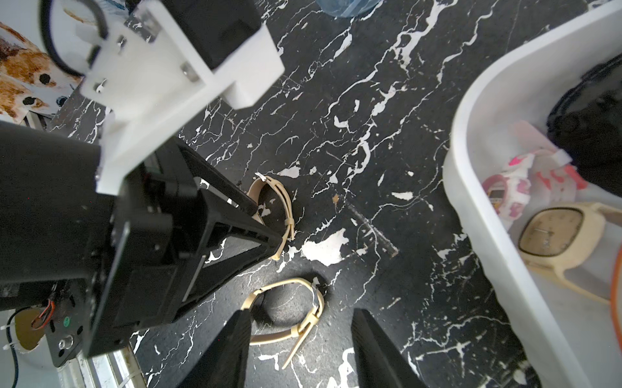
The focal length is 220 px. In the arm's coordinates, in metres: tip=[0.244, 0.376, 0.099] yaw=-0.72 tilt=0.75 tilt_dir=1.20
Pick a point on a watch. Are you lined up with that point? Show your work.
Watch: pixel (560, 237)
Spot straight below the gripper: (337, 289)
Gap right in the picture: about 0.123 m
Gap up in the picture: about 0.035 m
Picture right, in the arm's axes = (cos(yaw), sin(yaw)) = (cos(-0.72), sin(-0.72)) = (0.752, -0.659)
Picture up, in the arm's axes = (-sin(yaw), cos(yaw)) = (0.659, 0.752)
Move = gap right * picture right + gap up * picture up = 0.123 * (0.752, -0.659) + 0.035 * (0.659, 0.752) = (0.116, -0.055) m
Target = tip + move = (0.244, 0.376) + (0.116, -0.055) = (0.360, 0.321) m
Distance to move = sqrt(0.116^2 + (-0.055)^2) = 0.128 m
Lined up (within 0.02 m)? 0.128 >= 0.02, so no
